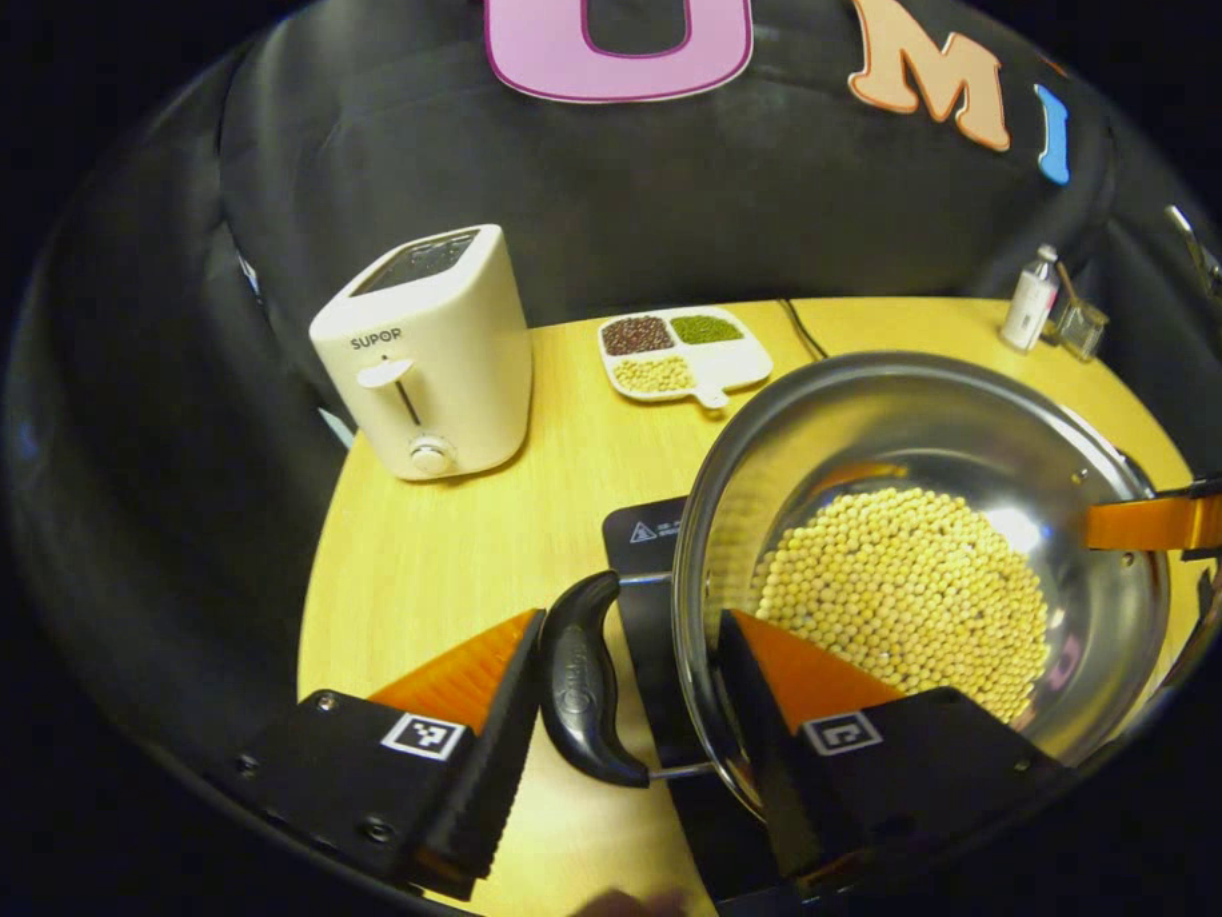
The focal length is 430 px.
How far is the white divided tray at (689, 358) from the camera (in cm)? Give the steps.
Actual size: about 15.7 cm
Opposite edges: (603, 359), (770, 359)
Size in pixels = 770 - 603 = 167 px
Distance = focal length * actual size / size in pixels = 430 * 15.7 / 167 = 40.4 cm
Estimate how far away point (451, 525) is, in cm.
27.4
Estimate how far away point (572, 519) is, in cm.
27.5
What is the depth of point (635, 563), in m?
0.20
